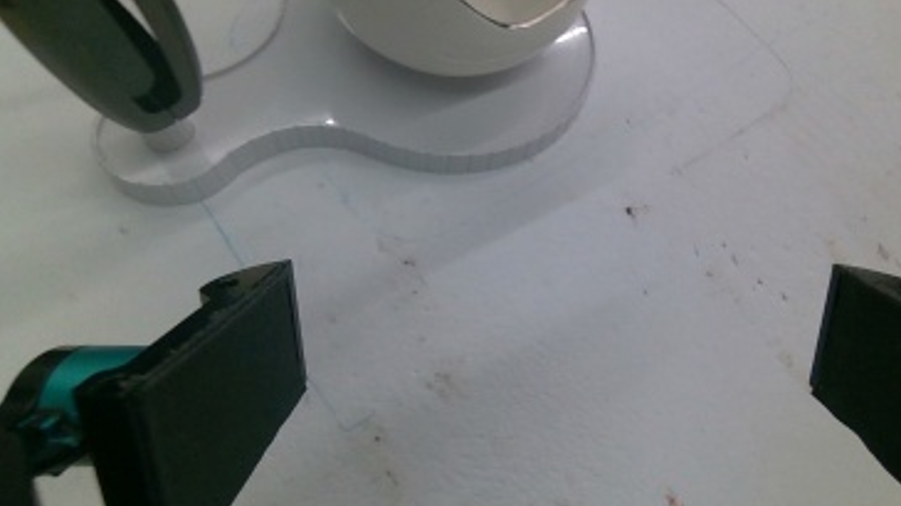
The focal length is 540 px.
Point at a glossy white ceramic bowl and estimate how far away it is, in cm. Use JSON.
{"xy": [455, 6], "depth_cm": 20.4}
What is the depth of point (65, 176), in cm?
22.9
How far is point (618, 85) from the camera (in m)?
0.31
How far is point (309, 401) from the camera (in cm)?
21.0
